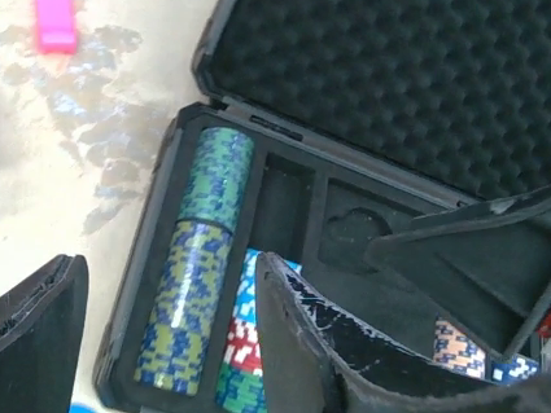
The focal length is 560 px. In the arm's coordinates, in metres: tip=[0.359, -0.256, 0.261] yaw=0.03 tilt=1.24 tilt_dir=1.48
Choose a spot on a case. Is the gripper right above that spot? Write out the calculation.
Case: at (429, 56)
Where the gripper would land: (60, 346)
Gap right in the picture ≈ 0.244 m
Gap up in the picture ≈ 0.212 m
Picture right, in the arm's axes = (cos(yaw), sin(yaw)) = (cos(0.03), sin(0.03)) = (1.000, 0.030)
Picture up, in the arm's axes = (-sin(yaw), cos(yaw)) = (-0.030, 1.000)
Move = gap right · picture right + gap up · picture up = 0.244 · (1.000, 0.030) + 0.212 · (-0.030, 1.000) = (0.238, 0.219) m
Goal = tip + move = (0.359, -0.256) + (0.238, 0.219) = (0.597, -0.037) m
Distance to move = √(0.238² + 0.219²) = 0.323 m
Lined up (within 0.02 m)? 0.323 ≥ 0.02, so no
